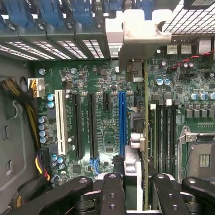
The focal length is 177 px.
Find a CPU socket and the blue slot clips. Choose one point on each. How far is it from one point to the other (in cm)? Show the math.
CPU socket: at (205, 156), depth ~ 25.0 cm
Blue slot clips: at (46, 13), depth ~ 11.1 cm
Difference in the image plane ~ 21.1 cm
Depth difference = 25.0 - 11.1 = 13.9 cm
Distance = sqrt(difference in the image plane**2 + depth difference**2) = sqrt(21.1**2 + 13.9**2) = 25.3 cm
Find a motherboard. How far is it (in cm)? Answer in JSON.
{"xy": [104, 80], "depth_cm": 23.7}
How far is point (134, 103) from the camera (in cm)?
23.9
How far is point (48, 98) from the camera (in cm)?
23.0
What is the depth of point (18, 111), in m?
0.197
